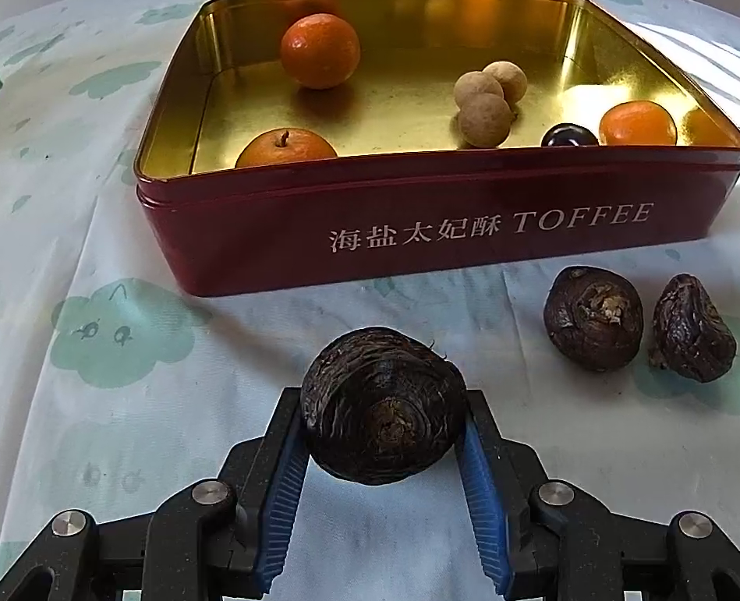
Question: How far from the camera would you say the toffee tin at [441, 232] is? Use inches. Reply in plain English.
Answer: The estimated depth of the toffee tin at [441, 232] from the camera is 6.0 inches.

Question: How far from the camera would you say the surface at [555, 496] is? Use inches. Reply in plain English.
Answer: The estimated depth of the surface at [555, 496] from the camera is 2.9 inches.

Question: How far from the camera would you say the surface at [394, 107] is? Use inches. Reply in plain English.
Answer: The estimated depth of the surface at [394, 107] from the camera is 9.1 inches.

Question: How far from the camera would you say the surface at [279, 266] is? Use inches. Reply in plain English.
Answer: The estimated depth of the surface at [279, 266] from the camera is 6.1 inches.

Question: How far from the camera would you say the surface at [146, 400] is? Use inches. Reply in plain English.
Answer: The estimated depth of the surface at [146, 400] from the camera is 5.4 inches.

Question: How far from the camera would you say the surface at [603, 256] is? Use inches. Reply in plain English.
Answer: The estimated depth of the surface at [603, 256] from the camera is 6.8 inches.

